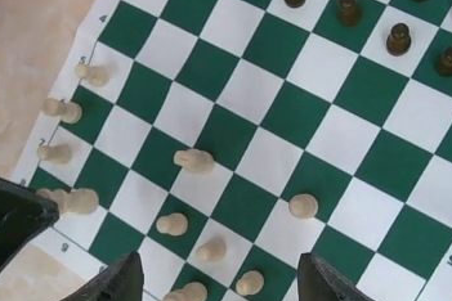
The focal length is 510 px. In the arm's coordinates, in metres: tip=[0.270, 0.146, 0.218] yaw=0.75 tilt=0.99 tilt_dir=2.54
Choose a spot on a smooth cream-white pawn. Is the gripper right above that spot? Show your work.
Smooth cream-white pawn: at (68, 111)
Spot straight below the gripper: (316, 250)
Error right in the image ≈ -0.186 m
Error up in the image ≈ 0.104 m
Image right, in the arm's axes = (cos(yaw), sin(yaw)) = (cos(0.75), sin(0.75)) = (0.732, 0.682)
Image up, in the arm's axes = (-sin(yaw), cos(yaw)) = (-0.682, 0.732)
Move = error right * image right + error up * image up = -0.186 * (0.732, 0.682) + 0.104 * (-0.682, 0.732) = (-0.207, -0.051) m
New position = tip + move = (0.270, 0.146) + (-0.207, -0.051) = (0.063, 0.095) m
Distance to move = sqrt((-0.207)^2 + (-0.051)^2) = 0.213 m
Lined up (within 0.02 m)? 0.213 >= 0.02, so no
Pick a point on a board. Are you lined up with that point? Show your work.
Board: at (408, 153)
Spot straight below the gripper: (316, 250)
Error right in the image ≈ 0.060 m
Error up in the image ≈ 0.063 m
Image right, in the arm's axes = (cos(yaw), sin(yaw)) = (cos(0.75), sin(0.75)) = (0.732, 0.682)
Image up, in the arm's axes = (-sin(yaw), cos(yaw)) = (-0.682, 0.732)
Move = error right * image right + error up * image up = 0.060 * (0.732, 0.682) + 0.063 * (-0.682, 0.732) = (0.001, 0.087) m
New position = tip + move = (0.270, 0.146) + (0.001, 0.087) = (0.271, 0.233) m
Distance to move = sqrt(0.001^2 + 0.087^2) = 0.087 m
Lined up (within 0.02 m)? 0.087 >= 0.02, so no
